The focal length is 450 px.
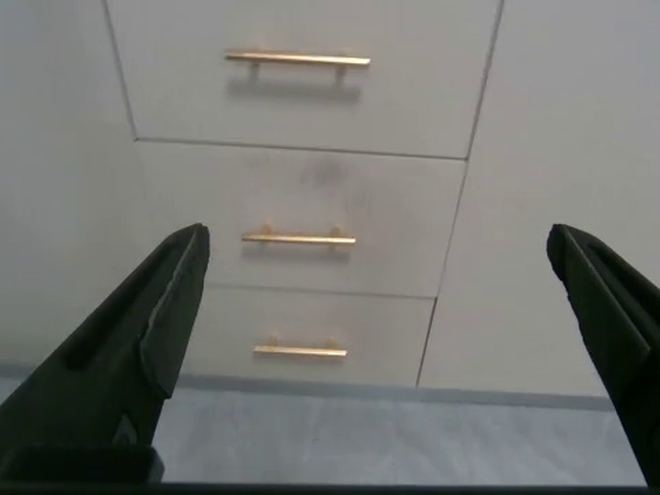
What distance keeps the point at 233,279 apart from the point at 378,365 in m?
0.275

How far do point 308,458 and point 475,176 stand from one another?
1.771 ft

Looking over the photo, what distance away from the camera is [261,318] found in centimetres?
68.5

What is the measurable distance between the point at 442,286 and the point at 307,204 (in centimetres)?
22.5

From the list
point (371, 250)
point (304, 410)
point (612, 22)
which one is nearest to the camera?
point (612, 22)

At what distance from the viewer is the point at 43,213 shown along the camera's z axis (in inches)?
23.82

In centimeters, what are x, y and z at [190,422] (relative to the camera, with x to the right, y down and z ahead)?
(-24.9, 31.3, 80.5)

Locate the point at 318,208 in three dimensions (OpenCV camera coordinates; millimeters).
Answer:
(-15, -49, 569)

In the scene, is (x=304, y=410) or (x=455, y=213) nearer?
(x=455, y=213)

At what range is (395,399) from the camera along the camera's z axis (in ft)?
2.782

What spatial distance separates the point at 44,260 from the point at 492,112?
636 millimetres

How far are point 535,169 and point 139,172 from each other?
476mm

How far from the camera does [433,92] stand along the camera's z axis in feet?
1.573

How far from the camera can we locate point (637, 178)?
0.518 m

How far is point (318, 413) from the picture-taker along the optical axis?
0.826 metres

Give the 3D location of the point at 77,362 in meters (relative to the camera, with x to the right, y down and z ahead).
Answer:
(-0.046, 0.021, 0.083)

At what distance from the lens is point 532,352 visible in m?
0.692

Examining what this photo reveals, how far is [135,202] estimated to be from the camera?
22.75 inches

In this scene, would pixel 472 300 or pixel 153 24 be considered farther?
pixel 472 300

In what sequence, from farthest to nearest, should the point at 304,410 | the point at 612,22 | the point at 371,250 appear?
the point at 304,410, the point at 371,250, the point at 612,22

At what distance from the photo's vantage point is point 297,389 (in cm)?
85.6

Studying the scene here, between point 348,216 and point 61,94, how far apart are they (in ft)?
1.153
